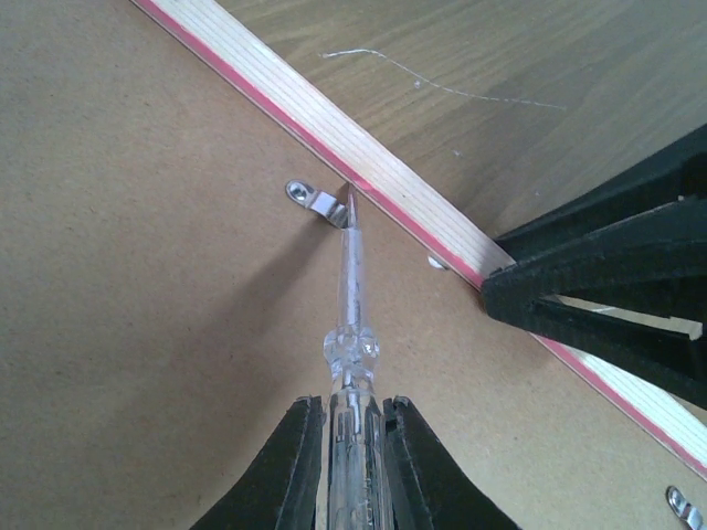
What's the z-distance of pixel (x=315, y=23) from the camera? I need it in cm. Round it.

Roughly 16 cm

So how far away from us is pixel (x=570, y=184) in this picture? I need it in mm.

Roughly 188 mm

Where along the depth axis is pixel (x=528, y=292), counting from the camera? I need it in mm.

Roughly 130 mm

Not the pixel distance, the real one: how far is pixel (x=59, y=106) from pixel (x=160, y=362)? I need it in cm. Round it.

Roughly 8 cm

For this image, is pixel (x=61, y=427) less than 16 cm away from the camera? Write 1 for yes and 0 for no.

1

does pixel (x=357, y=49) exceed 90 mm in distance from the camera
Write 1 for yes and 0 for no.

1

